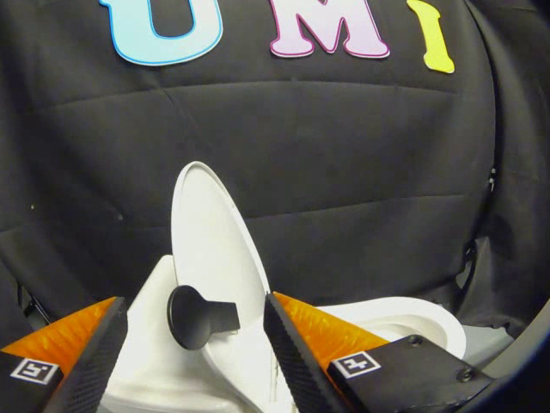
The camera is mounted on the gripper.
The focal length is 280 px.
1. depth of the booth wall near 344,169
About 772mm
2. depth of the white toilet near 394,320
About 586mm
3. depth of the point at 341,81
About 684mm
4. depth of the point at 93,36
About 477mm
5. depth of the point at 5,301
About 570mm
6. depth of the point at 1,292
About 559mm
